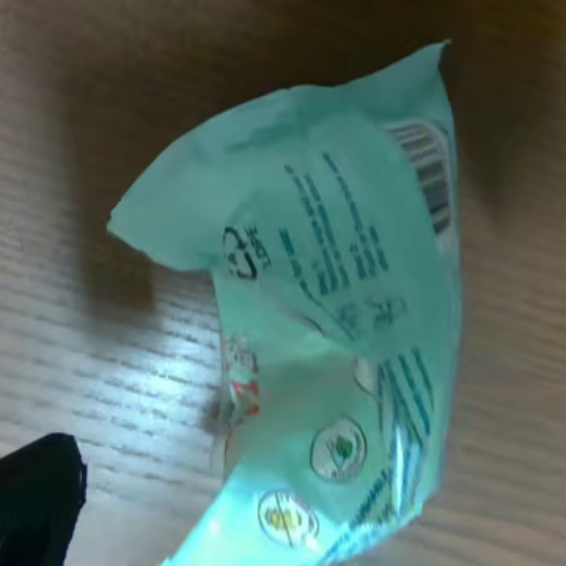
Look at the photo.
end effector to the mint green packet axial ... 1.8cm
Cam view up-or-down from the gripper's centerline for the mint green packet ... up
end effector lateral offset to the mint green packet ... left: 0.4cm
